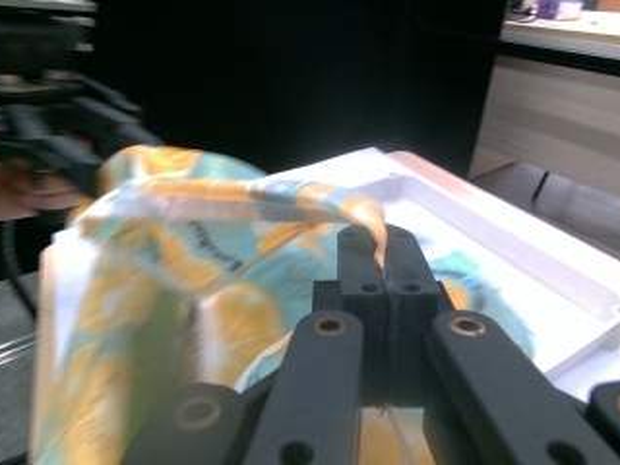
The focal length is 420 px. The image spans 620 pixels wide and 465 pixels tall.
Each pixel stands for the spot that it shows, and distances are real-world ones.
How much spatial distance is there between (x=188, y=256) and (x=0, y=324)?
1616 mm

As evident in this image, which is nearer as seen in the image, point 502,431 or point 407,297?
point 502,431

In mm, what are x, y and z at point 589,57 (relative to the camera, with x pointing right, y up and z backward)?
(664, 416, -953)

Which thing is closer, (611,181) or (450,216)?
(450,216)

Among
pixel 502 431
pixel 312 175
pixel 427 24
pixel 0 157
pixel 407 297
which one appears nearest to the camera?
pixel 502 431

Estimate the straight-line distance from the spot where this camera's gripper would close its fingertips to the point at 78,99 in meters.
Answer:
0.264

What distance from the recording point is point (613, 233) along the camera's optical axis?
1.581 metres

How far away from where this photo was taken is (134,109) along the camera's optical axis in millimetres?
291

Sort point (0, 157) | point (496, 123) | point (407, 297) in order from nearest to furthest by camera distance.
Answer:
point (407, 297), point (0, 157), point (496, 123)

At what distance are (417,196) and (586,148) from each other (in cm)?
112.4

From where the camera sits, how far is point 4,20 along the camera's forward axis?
26.1cm

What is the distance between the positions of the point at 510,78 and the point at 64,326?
1.561 m

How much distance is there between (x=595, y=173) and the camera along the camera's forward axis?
134.0cm

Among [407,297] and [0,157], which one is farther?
[0,157]

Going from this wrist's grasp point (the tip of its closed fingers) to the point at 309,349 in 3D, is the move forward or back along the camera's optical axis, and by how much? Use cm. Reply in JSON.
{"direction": "back", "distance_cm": 4.7}

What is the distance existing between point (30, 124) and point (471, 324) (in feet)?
0.919

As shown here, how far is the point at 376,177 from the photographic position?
1.880 feet

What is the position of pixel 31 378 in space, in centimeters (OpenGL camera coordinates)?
(-79.5, -42.0, -125.0)

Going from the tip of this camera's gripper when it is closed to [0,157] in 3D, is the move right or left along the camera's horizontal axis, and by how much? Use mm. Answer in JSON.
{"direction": "left", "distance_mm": 191}

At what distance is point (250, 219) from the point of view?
5.43 inches

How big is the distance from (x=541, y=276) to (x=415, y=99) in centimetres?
102.4

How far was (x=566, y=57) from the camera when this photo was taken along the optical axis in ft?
3.278

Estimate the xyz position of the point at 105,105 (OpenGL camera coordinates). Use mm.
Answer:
(-138, 86, -292)

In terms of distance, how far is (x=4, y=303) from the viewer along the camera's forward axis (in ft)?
4.920

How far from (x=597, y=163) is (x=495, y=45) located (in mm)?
547

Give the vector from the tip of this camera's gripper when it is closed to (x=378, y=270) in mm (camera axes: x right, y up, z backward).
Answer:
(-1, -2, 22)

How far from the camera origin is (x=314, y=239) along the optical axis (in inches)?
5.22
